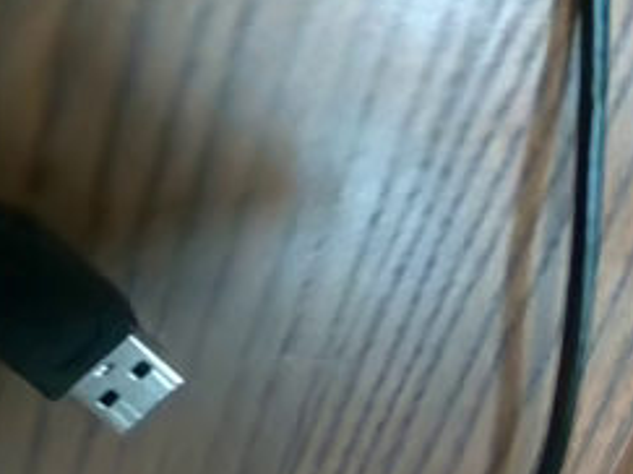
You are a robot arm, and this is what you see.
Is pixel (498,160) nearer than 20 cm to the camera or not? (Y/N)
Y
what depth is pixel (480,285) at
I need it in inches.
5.9 in.
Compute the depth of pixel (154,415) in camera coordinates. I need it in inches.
I'd estimate 5.3 in.
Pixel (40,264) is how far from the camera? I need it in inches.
Roughly 4.4 in from the viewpoint.
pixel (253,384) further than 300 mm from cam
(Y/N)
N
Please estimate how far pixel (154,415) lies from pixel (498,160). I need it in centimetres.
Estimated: 6.9 cm.
